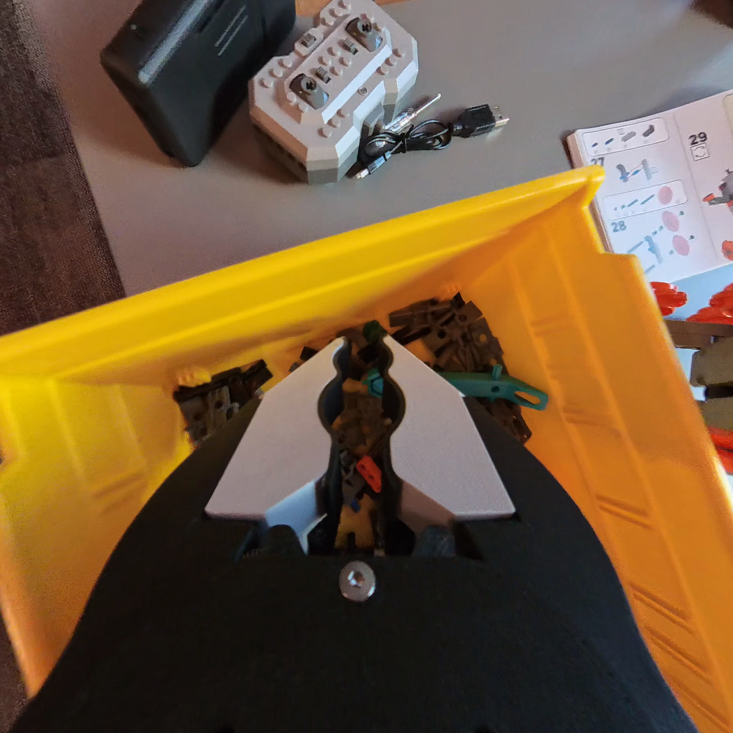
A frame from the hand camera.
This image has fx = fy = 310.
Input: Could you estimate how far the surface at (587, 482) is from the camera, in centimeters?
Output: 15.7 centimeters.
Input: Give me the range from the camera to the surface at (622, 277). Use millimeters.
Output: 113 millimeters.
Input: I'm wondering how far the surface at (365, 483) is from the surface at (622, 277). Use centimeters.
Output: 15.8 centimeters.
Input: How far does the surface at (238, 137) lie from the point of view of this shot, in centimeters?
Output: 19.6 centimeters.
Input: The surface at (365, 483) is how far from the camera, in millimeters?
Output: 185 millimeters.
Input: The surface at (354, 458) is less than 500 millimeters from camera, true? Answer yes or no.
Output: Yes.
